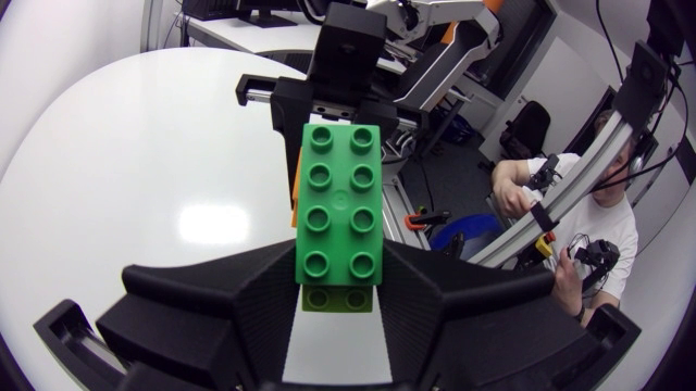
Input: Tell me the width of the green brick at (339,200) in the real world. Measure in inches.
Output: 1.2 inches
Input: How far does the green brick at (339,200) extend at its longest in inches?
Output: 2.5 inches
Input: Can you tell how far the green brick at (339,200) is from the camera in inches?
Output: 3.7 inches
